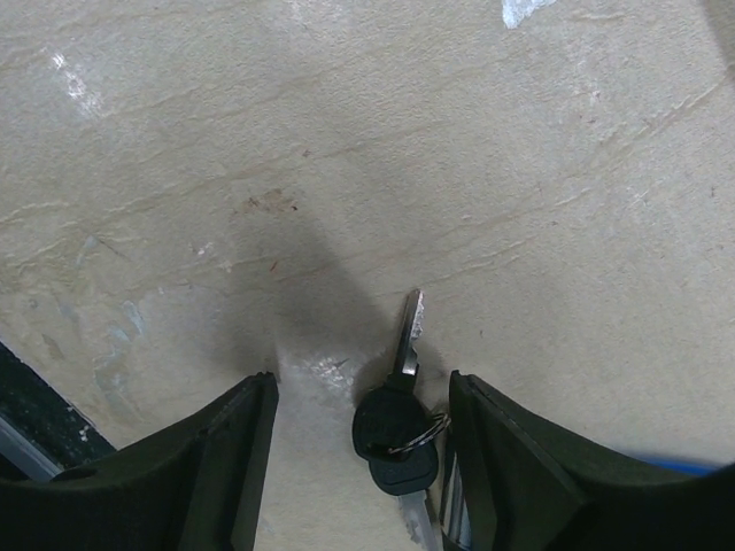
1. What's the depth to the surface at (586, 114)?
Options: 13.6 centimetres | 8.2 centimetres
13.6 centimetres
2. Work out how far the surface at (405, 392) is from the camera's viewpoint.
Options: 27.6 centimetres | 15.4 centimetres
15.4 centimetres
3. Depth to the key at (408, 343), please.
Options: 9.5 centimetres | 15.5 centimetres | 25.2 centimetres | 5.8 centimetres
15.5 centimetres
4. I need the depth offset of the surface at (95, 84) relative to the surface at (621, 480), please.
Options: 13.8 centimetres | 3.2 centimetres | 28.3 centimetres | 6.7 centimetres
6.7 centimetres
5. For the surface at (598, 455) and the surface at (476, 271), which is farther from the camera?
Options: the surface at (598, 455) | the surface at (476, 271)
the surface at (476, 271)
